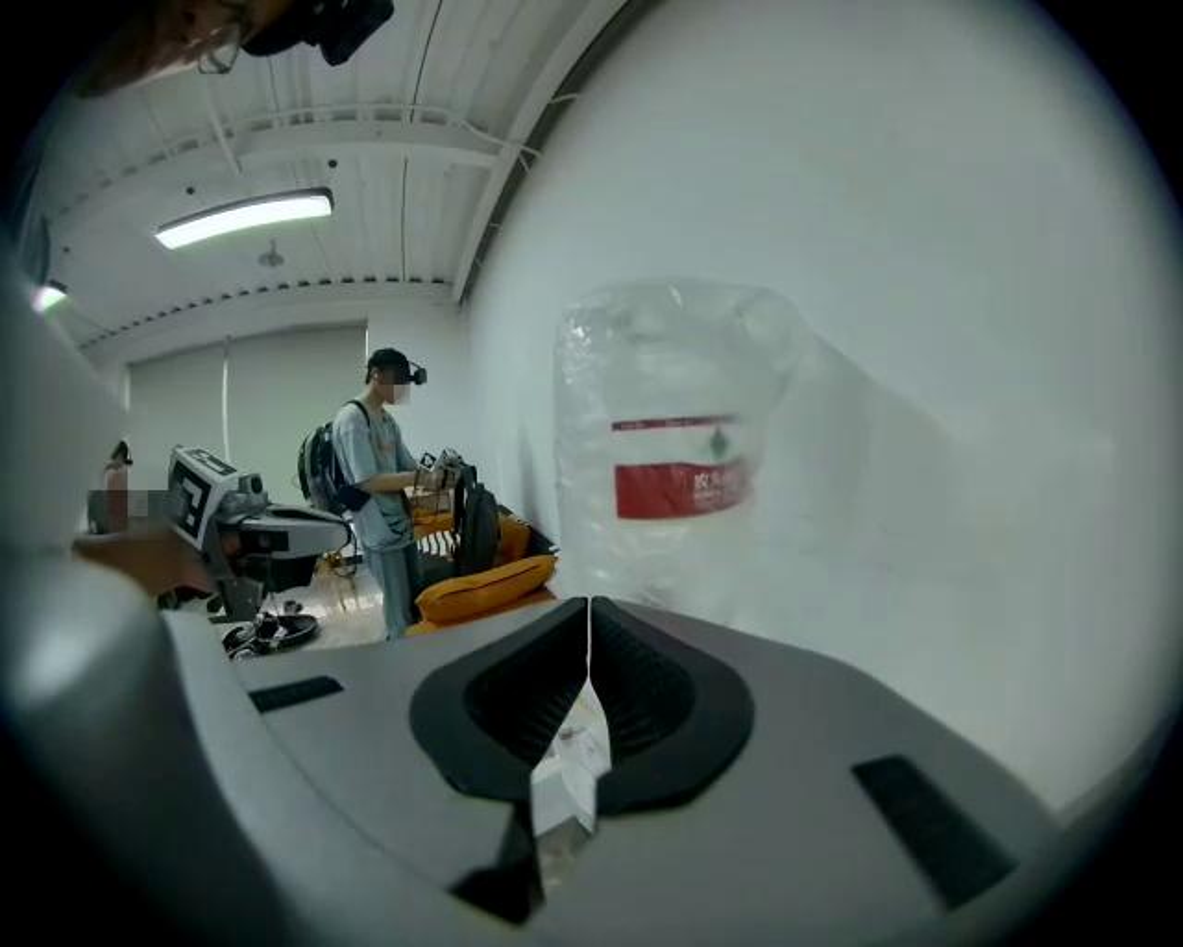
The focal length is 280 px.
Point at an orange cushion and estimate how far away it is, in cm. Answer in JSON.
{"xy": [483, 589], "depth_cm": 86.4}
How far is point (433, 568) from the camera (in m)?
1.503
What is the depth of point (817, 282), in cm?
29.1
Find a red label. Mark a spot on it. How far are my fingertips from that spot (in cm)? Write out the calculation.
Where the fingertips would meet: pixel (577, 599), depth ~ 10.7 cm
Red label: pixel (681, 487), depth ~ 25.6 cm
Ahead = object depth - fingertip depth = 25.6 - 10.7 = 14.9 cm
Right of the fingertips ~ 8.8 cm
Down from the fingertips ~ -3.5 cm
Total distance = sqrt(ahead**2 + right**2 + down**2) = sqrt(14.9**2 + 8.8**2 + (-3.5)**2) = 17.7 cm
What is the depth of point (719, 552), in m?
0.285
